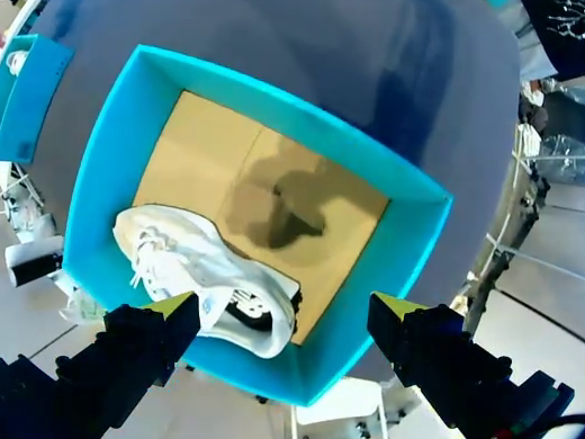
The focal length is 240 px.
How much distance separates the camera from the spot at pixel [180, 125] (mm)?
From the viewpoint of this photo, the spot at pixel [180, 125] is 310 mm away.
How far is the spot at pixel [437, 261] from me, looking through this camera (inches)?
Seen from the camera, the spot at pixel [437, 261] lies at a depth of 13.9 in.
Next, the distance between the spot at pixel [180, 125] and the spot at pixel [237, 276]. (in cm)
The distance of the spot at pixel [180, 125] from the spot at pixel [237, 276] is about 23.7 cm.
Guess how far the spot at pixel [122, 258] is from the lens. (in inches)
Looking through the camera, the spot at pixel [122, 258] is about 11.7 in away.
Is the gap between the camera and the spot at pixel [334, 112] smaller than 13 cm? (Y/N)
N
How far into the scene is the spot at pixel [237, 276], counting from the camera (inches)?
From the lens, the spot at pixel [237, 276] is about 10.2 in away.
